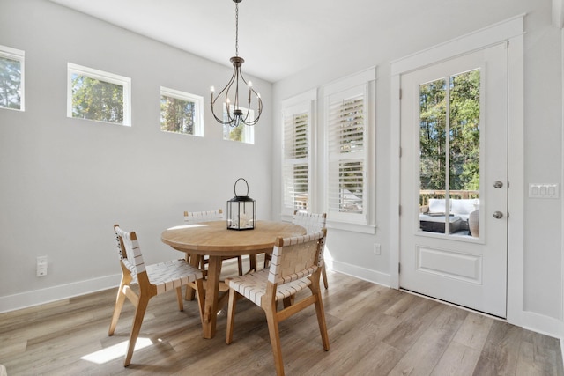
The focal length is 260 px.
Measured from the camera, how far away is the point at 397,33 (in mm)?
2732

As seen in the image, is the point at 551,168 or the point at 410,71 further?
the point at 410,71

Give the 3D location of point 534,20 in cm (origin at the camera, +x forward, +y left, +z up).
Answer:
(196, -194, 128)

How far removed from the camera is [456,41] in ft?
7.63

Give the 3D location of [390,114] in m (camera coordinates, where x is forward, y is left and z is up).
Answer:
(2.77, -1.18, 0.79)

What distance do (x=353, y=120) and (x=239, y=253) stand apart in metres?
2.22

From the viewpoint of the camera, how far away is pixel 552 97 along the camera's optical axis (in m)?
1.89

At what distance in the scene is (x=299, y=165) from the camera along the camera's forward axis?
3854 millimetres

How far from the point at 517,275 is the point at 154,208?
3.55 metres

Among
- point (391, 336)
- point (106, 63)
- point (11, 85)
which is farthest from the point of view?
point (106, 63)

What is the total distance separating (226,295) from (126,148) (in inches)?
78.0

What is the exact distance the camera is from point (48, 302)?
2.38 metres

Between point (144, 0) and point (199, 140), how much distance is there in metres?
1.53

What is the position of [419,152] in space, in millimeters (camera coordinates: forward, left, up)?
(2572, -1379, 355)

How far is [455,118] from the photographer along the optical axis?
2355 millimetres

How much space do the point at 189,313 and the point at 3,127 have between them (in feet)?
7.39

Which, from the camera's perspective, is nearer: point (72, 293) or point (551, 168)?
point (551, 168)

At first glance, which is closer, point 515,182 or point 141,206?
point 515,182

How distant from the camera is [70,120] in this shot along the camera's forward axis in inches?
98.3

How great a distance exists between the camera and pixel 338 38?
9.84 feet

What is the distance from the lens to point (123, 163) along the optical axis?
2801 mm

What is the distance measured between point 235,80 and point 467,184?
3098 mm

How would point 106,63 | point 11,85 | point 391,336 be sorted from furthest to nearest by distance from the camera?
point 106,63 > point 11,85 > point 391,336
